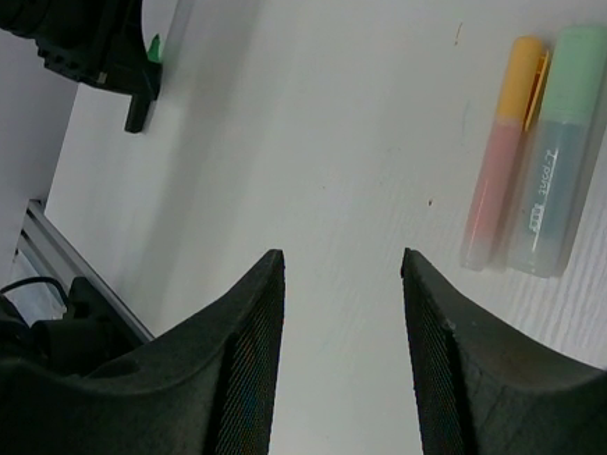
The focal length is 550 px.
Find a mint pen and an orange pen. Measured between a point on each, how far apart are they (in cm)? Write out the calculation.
Mint pen: at (582, 46), depth: about 24.8 cm
Orange pen: at (529, 59), depth: about 26.2 cm
Difference in the image plane: about 2.0 cm
Depth difference = 26.2 - 24.8 = 1.4 cm
Total distance = sqrt(difference in the image plane^2 + depth difference^2) = sqrt(2.0^2 + 1.4^2) = 2.4 cm
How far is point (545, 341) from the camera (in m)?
0.257
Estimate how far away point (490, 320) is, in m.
0.096
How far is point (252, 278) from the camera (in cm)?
12.1
